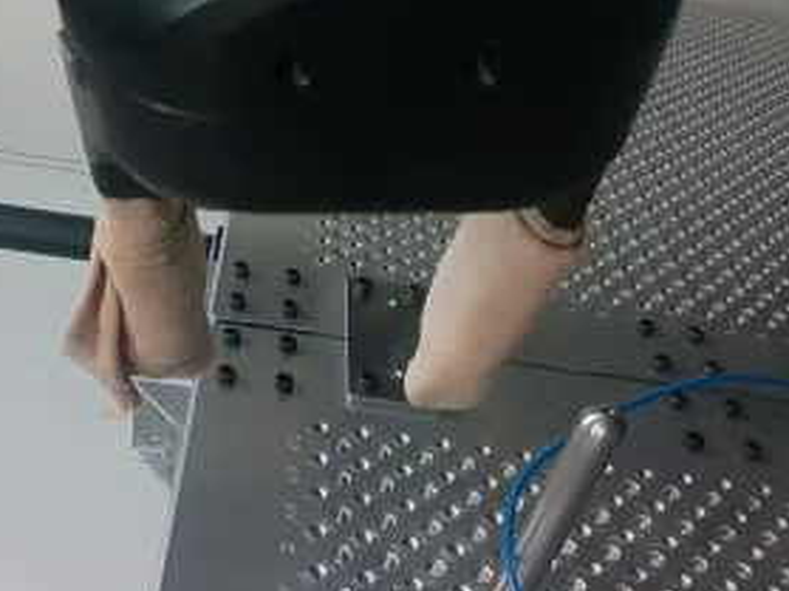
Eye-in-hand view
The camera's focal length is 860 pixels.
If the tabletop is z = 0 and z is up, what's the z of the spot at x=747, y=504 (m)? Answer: Approximately 0.000 metres
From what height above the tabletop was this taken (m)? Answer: Approximately 0.307 metres
